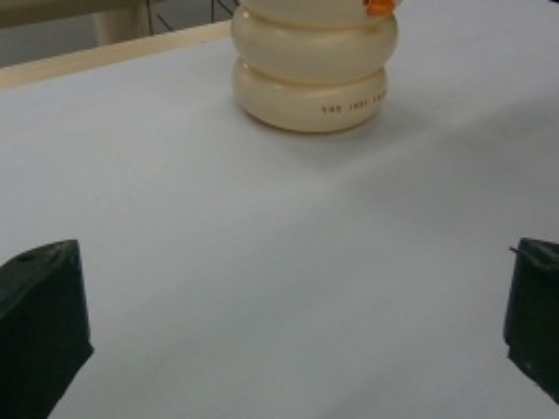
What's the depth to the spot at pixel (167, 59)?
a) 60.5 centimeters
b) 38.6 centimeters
b

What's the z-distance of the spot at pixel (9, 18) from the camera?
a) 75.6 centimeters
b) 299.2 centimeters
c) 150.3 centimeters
c

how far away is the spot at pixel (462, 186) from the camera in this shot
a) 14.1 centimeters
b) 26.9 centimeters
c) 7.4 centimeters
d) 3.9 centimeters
b

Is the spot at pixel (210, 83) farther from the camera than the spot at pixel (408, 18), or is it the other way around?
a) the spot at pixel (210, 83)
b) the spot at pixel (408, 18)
b

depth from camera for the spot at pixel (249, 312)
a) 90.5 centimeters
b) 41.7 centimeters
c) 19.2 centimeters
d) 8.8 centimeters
c

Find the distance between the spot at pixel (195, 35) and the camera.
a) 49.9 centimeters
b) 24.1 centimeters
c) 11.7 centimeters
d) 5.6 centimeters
a

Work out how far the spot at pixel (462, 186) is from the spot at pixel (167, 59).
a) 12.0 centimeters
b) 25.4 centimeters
b

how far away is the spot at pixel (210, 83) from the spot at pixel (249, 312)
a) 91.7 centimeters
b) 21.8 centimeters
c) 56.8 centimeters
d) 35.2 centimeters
b

